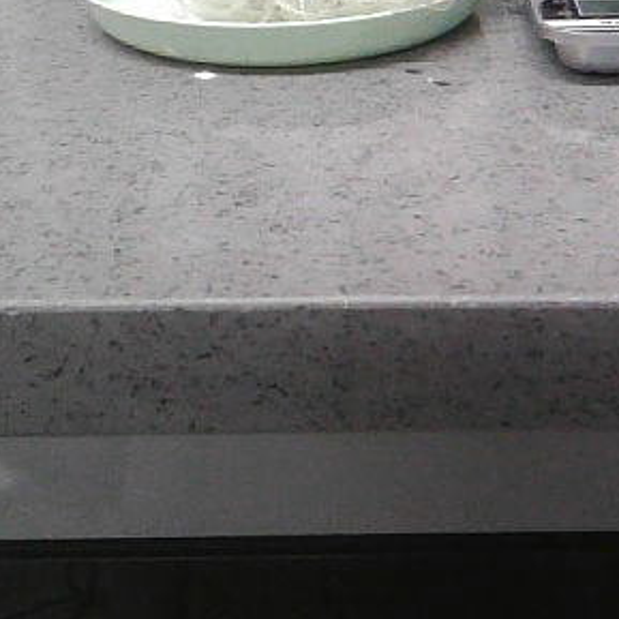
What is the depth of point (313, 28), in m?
0.397
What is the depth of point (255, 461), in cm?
29.9
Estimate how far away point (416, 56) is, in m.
0.425
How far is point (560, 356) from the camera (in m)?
0.265
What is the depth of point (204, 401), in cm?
26.9
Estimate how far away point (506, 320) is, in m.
0.261
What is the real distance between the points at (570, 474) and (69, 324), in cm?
14.4
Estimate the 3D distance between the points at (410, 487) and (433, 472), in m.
0.008
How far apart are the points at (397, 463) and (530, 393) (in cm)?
5.4
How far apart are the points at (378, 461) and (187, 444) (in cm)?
5.4
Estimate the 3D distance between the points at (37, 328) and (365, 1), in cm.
18.7
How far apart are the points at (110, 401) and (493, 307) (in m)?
0.101
